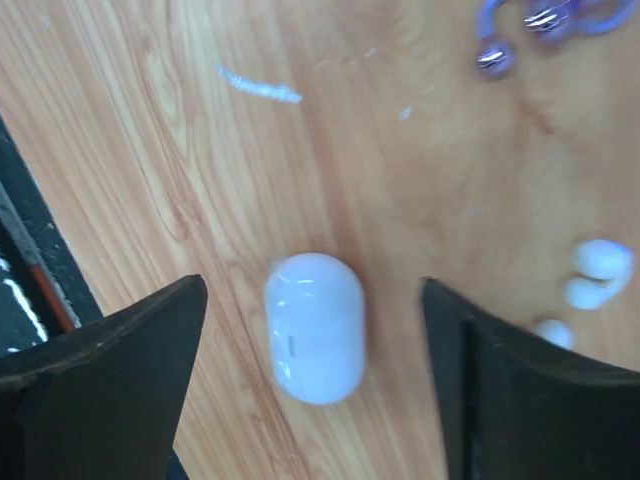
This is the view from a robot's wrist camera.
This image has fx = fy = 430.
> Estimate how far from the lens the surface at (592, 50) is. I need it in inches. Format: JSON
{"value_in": 5.6}
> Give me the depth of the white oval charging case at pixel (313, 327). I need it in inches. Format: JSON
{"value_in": 6.5}
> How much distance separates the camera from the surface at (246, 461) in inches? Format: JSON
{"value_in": 9.0}
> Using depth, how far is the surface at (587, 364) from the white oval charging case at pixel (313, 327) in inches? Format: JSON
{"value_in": 4.2}
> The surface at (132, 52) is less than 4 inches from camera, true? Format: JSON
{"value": false}
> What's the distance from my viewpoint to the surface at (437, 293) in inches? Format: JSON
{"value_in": 4.8}
